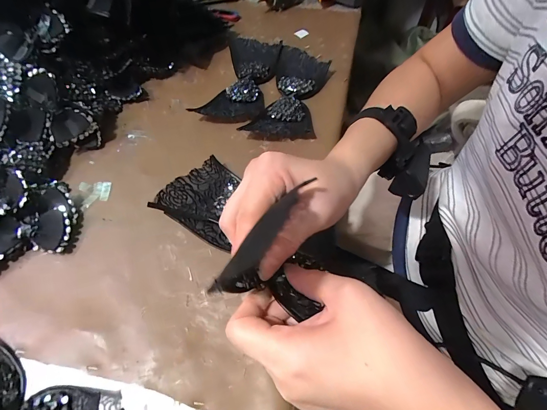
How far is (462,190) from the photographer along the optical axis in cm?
34.1

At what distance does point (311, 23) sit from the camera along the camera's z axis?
0.571m

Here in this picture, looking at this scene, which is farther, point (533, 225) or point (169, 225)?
point (169, 225)

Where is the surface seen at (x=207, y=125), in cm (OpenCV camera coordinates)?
(-10.1, -12.1, 44.3)

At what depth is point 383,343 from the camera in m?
0.154

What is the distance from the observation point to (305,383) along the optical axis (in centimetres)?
15.5

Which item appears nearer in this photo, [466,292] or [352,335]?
[352,335]

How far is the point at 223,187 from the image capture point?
0.371m

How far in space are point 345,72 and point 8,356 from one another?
0.569 meters

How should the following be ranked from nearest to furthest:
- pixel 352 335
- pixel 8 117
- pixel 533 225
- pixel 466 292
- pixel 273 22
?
1. pixel 352 335
2. pixel 533 225
3. pixel 466 292
4. pixel 8 117
5. pixel 273 22

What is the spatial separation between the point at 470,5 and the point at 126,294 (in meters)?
0.448

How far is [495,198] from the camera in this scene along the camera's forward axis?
27.0 cm

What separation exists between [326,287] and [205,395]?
175 mm

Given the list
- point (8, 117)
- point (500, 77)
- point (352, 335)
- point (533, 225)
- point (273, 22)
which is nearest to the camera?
point (352, 335)

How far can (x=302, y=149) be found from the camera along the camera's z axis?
1.368ft

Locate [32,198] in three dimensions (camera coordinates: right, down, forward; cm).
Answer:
(-29.1, -0.8, 35.2)

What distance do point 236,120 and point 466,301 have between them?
368 millimetres

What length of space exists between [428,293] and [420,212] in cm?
10.0

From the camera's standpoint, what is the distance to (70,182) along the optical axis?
1.284 feet

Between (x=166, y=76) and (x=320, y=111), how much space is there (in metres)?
0.271

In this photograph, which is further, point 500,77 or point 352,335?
point 500,77

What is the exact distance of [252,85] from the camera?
0.461m

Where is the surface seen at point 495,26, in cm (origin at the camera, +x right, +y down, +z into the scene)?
(20.2, -16.2, 26.5)
